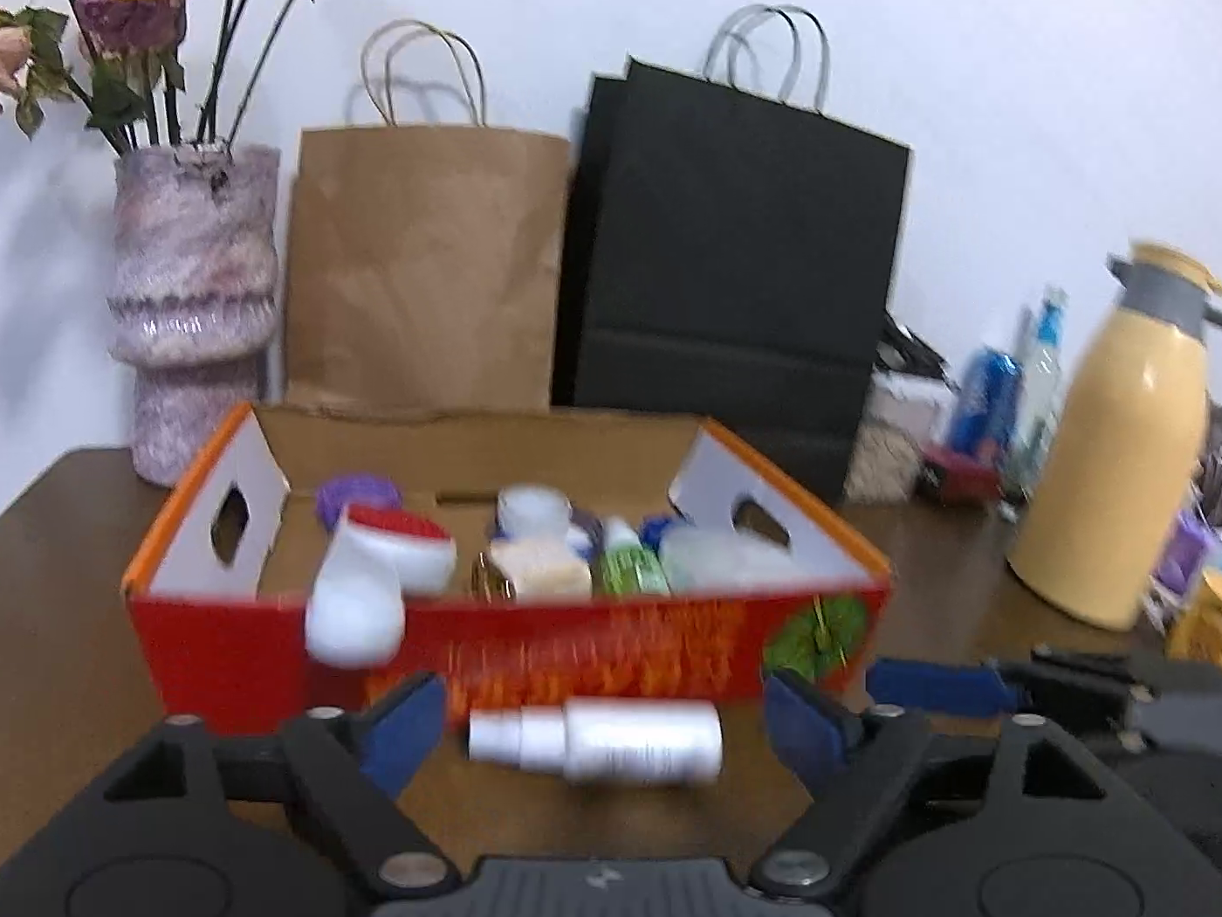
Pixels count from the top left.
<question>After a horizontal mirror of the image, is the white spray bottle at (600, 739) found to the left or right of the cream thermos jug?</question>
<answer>Right.</answer>
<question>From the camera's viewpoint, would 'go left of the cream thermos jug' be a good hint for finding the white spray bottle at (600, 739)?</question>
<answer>Yes.</answer>
